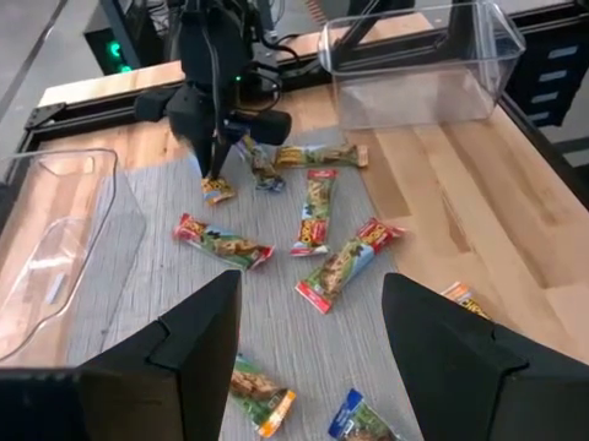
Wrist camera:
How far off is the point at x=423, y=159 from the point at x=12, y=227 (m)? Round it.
0.58
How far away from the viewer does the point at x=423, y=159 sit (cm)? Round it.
53
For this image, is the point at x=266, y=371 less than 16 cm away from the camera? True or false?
false
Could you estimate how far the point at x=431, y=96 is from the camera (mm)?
540
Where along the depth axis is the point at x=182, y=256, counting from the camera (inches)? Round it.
19
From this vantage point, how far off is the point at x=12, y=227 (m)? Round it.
0.54
